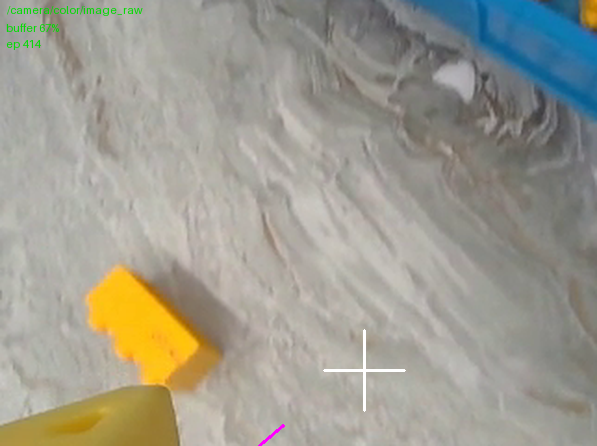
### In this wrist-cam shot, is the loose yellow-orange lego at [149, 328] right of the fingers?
no

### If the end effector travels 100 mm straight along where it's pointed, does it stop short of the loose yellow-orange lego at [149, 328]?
yes

